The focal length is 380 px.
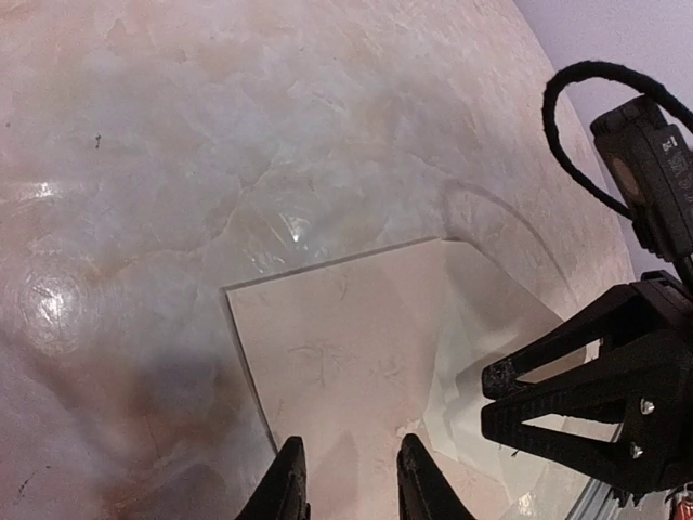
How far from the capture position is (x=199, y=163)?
0.432 feet

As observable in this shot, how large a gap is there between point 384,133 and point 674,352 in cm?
16.4

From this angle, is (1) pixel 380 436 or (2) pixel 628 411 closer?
(2) pixel 628 411

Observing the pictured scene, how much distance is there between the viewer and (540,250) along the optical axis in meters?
0.259

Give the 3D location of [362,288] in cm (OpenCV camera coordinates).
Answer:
(0.6, 1.2, 15.8)

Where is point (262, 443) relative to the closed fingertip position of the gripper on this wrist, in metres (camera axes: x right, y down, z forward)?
(-0.030, 0.012, 0.025)

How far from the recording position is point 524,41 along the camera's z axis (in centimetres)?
40.5

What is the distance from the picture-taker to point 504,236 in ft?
0.761

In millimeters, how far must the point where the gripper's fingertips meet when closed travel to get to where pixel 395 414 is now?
62

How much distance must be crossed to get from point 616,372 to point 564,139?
356 mm

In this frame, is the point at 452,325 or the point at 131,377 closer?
the point at 131,377

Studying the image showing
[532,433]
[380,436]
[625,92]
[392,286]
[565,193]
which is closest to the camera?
[532,433]

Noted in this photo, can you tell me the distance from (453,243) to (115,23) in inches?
7.80

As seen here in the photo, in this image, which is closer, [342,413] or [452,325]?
[342,413]

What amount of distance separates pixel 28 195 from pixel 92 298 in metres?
0.042

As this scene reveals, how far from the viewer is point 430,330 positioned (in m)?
0.174

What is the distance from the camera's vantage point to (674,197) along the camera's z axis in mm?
90

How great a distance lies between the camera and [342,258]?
0.157 meters

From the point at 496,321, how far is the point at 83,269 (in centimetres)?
19.7

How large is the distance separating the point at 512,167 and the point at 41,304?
0.293 metres

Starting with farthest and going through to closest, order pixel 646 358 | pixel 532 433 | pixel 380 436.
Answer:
1. pixel 380 436
2. pixel 532 433
3. pixel 646 358

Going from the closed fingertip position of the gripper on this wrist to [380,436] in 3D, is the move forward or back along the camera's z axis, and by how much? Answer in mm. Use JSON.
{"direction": "forward", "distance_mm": 51}

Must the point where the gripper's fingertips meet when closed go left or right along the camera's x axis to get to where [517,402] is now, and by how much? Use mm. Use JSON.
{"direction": "right", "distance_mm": 60}

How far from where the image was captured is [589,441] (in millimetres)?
111

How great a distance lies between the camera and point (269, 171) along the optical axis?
148mm

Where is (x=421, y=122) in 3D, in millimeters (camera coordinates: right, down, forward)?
(44, -81, 214)

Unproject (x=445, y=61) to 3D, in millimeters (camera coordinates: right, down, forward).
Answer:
(73, -150, 255)
